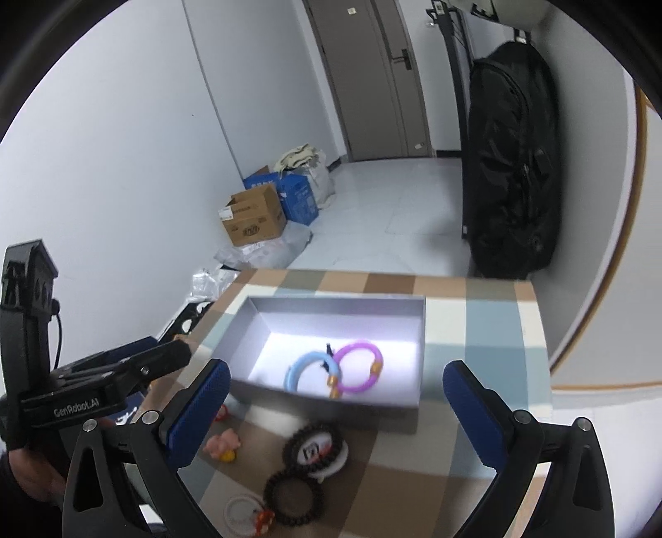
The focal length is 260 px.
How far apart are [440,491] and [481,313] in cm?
18.3

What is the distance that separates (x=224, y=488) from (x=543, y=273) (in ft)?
2.002

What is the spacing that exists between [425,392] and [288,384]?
12.5cm

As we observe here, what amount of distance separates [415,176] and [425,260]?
1.056 metres

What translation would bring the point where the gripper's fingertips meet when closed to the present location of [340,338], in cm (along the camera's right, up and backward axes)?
(0.1, -1.6, -13.2)

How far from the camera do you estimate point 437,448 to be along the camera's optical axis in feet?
0.516

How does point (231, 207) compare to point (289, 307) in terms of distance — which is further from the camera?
point (231, 207)

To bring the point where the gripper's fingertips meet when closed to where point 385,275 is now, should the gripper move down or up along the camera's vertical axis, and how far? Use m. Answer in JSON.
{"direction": "up", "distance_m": 0.052}

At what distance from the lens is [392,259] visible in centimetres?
104.7

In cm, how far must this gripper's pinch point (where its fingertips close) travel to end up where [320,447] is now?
10.3

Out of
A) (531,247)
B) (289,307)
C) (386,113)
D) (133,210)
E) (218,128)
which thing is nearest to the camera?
(289,307)

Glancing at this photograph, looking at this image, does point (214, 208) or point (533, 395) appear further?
point (214, 208)

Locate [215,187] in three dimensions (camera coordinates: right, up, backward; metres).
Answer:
(-0.614, 0.501, -1.103)

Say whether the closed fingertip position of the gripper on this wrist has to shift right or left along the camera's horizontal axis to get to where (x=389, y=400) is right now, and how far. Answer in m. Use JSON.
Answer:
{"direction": "right", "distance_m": 0.043}

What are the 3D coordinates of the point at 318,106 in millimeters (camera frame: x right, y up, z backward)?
(-177, 1627, -1877)

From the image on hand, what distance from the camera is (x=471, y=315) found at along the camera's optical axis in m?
0.245

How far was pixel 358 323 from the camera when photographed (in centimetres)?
24.1

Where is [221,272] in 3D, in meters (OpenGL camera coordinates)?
(-0.530, 0.065, -1.078)

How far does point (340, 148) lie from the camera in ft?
7.502

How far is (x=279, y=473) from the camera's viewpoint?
16.3 cm

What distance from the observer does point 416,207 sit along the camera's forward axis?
135.4 centimetres

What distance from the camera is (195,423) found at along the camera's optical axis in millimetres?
67

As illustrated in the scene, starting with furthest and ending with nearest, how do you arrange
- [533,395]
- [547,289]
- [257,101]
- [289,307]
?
[257,101] > [547,289] > [289,307] > [533,395]

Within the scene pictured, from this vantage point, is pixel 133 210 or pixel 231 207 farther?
pixel 231 207

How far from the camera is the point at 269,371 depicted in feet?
0.831

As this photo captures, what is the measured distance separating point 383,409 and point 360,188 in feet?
5.815

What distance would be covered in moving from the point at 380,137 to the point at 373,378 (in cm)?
243.3
